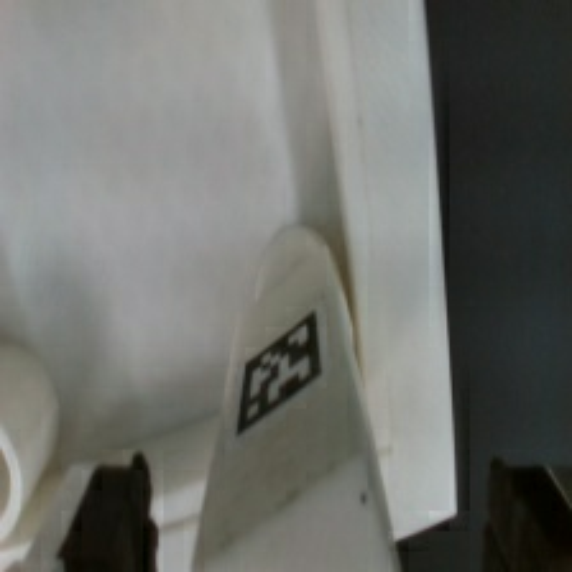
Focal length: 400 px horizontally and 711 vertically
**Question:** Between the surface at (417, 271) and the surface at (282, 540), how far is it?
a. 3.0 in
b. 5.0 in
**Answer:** a

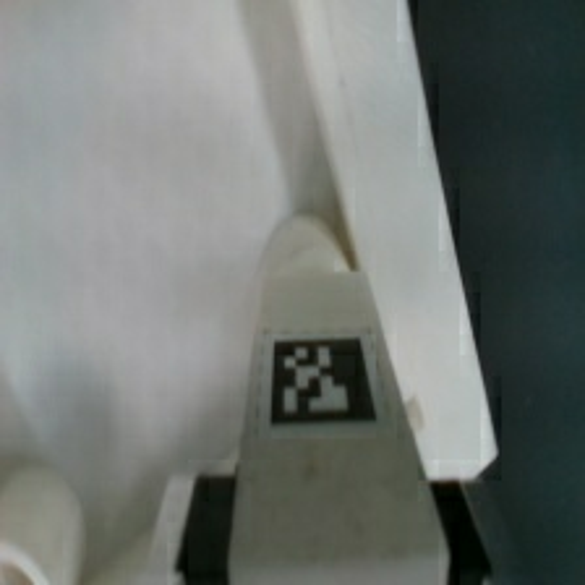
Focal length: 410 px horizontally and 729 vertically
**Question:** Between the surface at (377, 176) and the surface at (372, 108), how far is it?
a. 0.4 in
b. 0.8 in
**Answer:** a

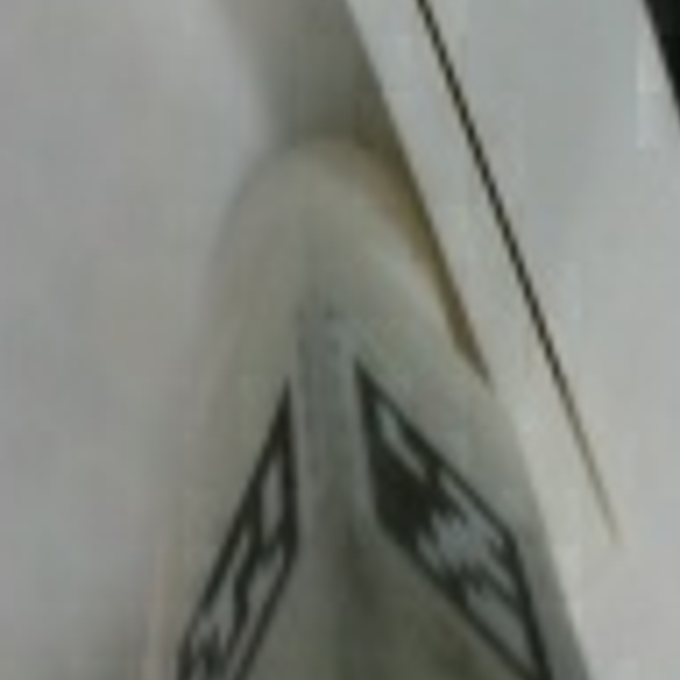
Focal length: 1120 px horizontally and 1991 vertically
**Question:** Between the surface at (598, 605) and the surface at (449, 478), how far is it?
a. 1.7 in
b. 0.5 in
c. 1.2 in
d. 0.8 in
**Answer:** a

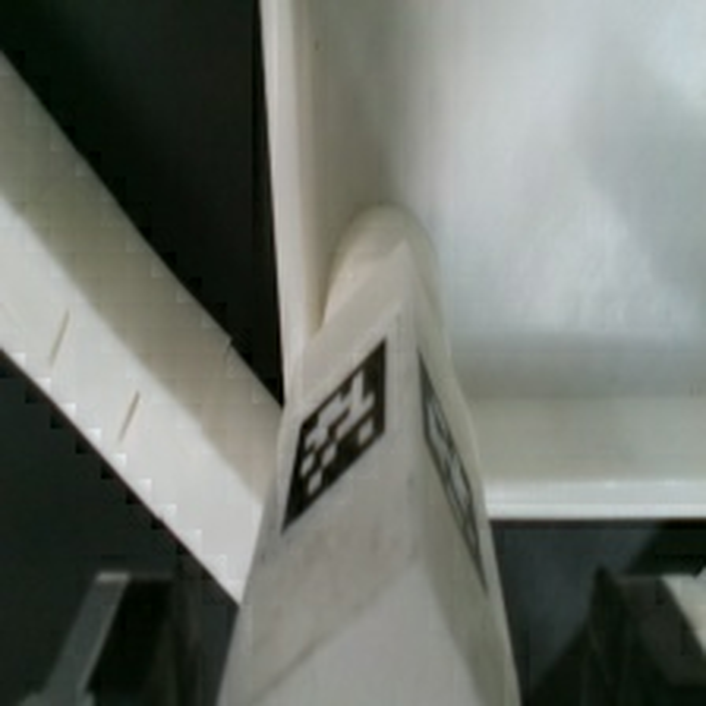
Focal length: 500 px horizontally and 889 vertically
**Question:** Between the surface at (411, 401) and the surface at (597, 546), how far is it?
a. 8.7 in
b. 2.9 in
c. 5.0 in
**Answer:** c

